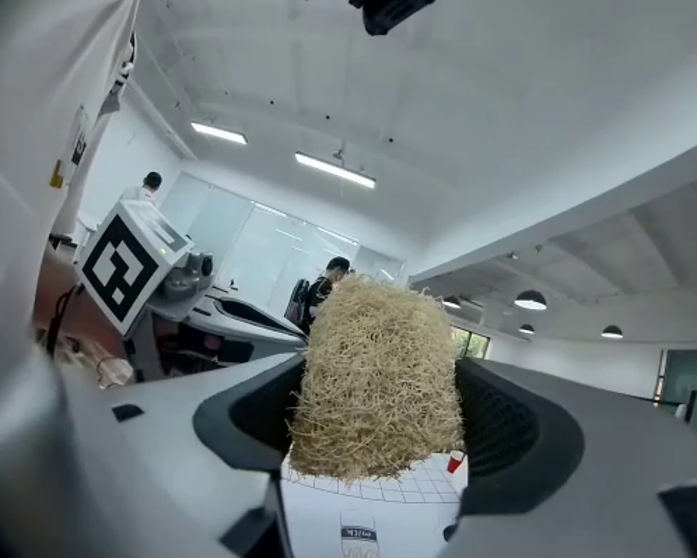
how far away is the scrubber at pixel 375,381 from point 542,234 It's about 65.2 inches.
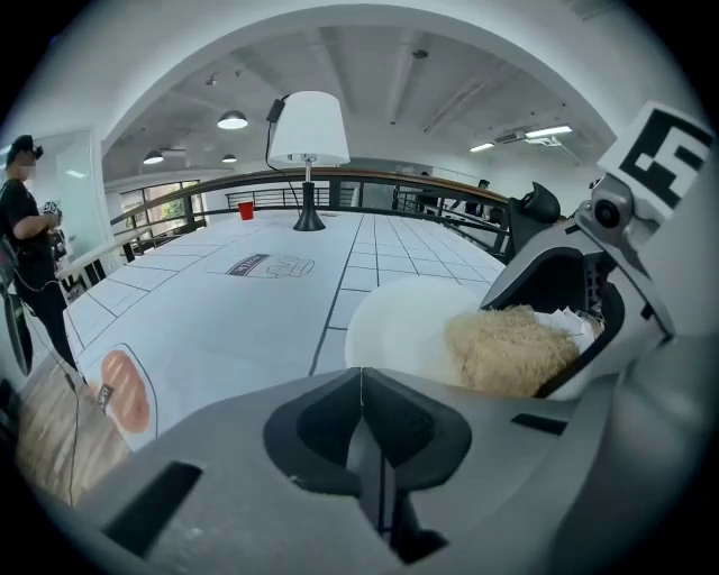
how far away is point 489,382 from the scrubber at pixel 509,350 It's about 0.8 inches.
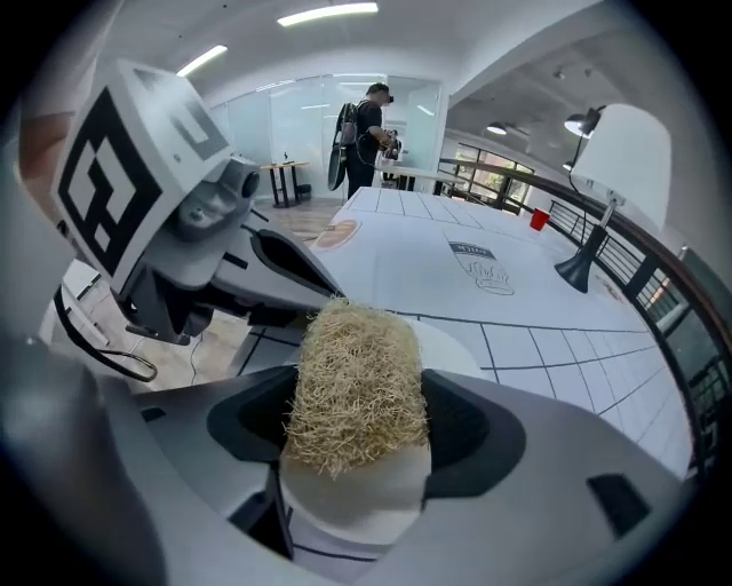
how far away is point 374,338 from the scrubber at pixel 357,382 It's about 1.1 inches.
